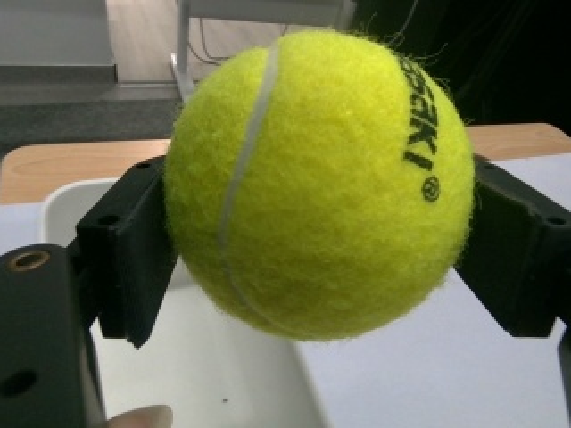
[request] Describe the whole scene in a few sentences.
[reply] A black gripper holds a fuzzy yellow-green tennis ball close to the camera. Behind and below it is a white container on a table with a white surface and a light wooden edge. A fingertip shows at the bottom of the picture, and a grey floor and some cables can be seen in the background.
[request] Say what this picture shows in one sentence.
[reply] The picture shows a yellow-green tennis ball held between black gripper jaws above a table with a white container on it.
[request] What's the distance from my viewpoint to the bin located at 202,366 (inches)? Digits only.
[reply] 9
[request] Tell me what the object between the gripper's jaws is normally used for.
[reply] It is normally hit back and forth with rackets in a game of tennis.
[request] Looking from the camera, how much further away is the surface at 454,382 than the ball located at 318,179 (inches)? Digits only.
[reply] 8
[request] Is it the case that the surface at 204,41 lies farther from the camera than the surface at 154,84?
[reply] Yes
